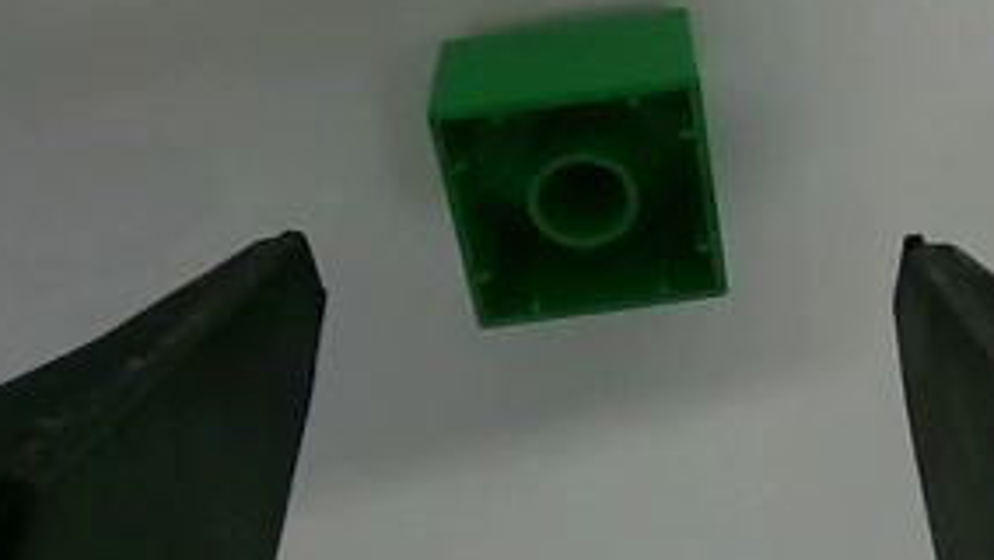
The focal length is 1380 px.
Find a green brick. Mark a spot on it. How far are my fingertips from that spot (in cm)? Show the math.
Where the fingertips would meet: at (601, 263), depth ≈ 14.9 cm
Green brick: at (568, 124), depth ≈ 16.6 cm
Forward = object depth - fingertip depth = 16.6 - 14.9 = 1.7 cm
Right of the fingertips ≈ -0.5 cm
Down from the fingertips ≈ -1.5 cm
Distance = √(forward² + right² + down²) = √(1.7² + (-0.5)² + (-1.5)²) = 2.3 cm
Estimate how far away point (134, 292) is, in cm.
19.3
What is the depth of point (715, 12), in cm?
17.7
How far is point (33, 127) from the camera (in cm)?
18.0
